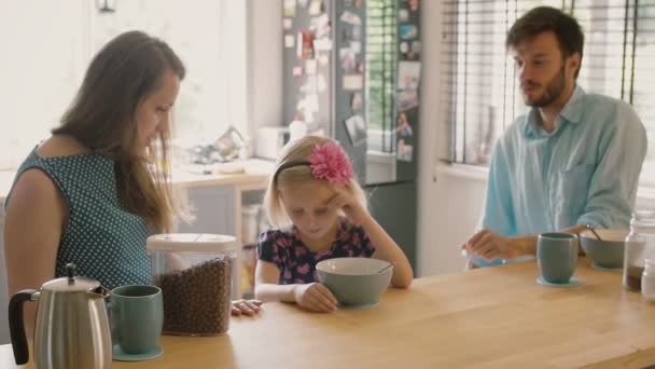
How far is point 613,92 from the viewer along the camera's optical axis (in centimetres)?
352

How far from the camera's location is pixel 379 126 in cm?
446

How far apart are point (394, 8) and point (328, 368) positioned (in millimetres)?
3060

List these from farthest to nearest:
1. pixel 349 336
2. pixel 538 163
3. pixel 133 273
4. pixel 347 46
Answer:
pixel 347 46
pixel 538 163
pixel 133 273
pixel 349 336

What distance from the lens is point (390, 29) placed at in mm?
4297

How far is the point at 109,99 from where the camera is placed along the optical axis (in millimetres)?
2008

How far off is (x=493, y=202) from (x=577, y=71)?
51cm

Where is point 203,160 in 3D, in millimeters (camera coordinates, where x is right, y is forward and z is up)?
(-613, 4230, 119)

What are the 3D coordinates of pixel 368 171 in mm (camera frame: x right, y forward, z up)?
(218, 4508, 71)

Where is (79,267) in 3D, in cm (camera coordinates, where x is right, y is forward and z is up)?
(-57, 199, -19)

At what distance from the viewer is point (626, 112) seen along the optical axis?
8.58 ft

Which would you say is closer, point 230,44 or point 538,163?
point 538,163

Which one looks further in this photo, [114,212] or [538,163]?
[538,163]

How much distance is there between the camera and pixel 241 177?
3.84 meters

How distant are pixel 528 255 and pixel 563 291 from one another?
1.10ft

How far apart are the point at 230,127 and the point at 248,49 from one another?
17.2 inches

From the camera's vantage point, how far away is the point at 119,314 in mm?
1505

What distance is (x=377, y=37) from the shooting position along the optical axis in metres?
4.34

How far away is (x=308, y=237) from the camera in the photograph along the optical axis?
232cm

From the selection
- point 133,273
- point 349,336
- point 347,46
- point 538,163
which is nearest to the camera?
point 349,336

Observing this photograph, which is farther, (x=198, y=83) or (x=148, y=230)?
(x=198, y=83)

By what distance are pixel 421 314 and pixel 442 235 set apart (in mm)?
2633

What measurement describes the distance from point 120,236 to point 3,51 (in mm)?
2297
